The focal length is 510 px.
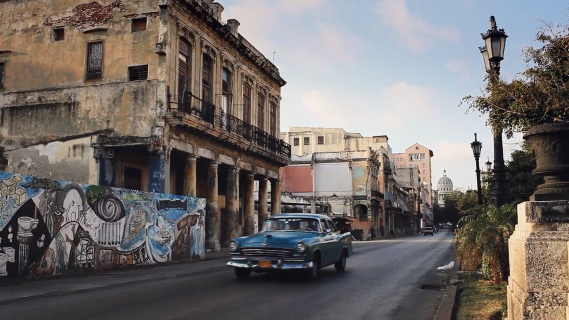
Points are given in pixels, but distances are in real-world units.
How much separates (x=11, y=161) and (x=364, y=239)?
40.2 m

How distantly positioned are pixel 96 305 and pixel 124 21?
17.3 m

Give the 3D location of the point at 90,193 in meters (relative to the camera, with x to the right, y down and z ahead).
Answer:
(-5.55, 0.97, 14.61)

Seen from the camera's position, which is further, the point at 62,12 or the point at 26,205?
the point at 62,12

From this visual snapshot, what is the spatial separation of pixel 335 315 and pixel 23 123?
816 inches

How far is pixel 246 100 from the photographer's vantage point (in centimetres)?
3112

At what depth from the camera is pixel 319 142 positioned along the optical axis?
7131cm

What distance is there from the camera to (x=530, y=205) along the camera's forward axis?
5059mm

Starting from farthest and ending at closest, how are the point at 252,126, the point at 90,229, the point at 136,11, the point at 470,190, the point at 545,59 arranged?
the point at 470,190 > the point at 252,126 > the point at 136,11 > the point at 90,229 > the point at 545,59

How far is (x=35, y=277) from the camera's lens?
1227 centimetres

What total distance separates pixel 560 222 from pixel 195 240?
55.4ft

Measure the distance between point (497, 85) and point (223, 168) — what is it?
2095cm

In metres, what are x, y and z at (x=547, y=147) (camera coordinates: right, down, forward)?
(2.80, -0.13, 5.43)

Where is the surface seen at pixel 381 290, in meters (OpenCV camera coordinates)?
(2.02, 2.71, 10.59)

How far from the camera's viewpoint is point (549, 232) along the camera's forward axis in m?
4.72

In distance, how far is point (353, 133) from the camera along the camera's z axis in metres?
79.9

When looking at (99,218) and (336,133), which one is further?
(336,133)

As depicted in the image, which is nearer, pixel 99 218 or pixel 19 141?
pixel 99 218

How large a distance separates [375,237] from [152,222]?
46.1 meters

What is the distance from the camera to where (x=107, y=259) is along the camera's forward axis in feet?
49.3

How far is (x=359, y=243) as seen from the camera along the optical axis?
39.7 m

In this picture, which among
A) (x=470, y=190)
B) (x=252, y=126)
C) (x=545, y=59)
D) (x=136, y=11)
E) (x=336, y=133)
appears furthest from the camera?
(x=336, y=133)

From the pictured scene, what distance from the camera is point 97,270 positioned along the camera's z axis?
1442cm
